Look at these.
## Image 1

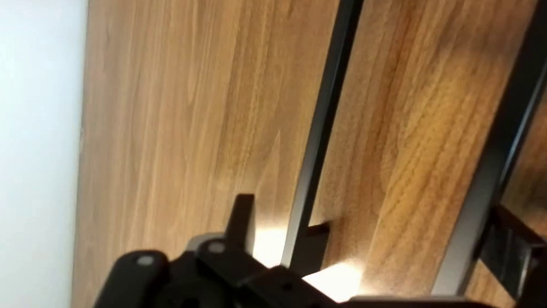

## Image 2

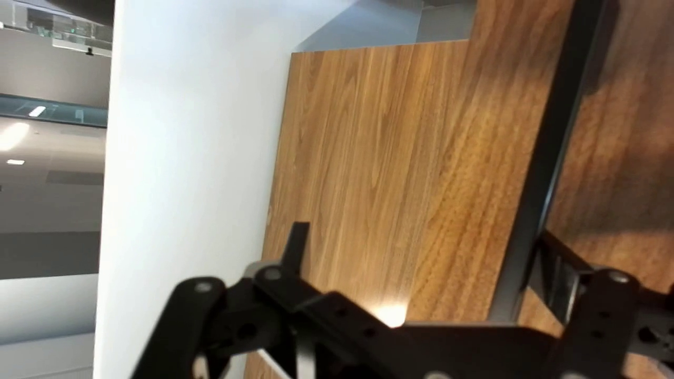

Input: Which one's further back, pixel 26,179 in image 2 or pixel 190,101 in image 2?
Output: It would be pixel 26,179 in image 2.
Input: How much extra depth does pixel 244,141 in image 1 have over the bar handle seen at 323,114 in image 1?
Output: Around 0.114 m deeper.
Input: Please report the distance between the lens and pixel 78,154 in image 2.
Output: Looks like 4.526 m.
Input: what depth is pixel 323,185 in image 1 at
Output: Its depth is about 0.277 m.
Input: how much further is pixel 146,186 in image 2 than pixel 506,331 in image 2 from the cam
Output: My estimate is 0.667 m.
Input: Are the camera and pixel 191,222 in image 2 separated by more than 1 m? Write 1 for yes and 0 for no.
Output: 0
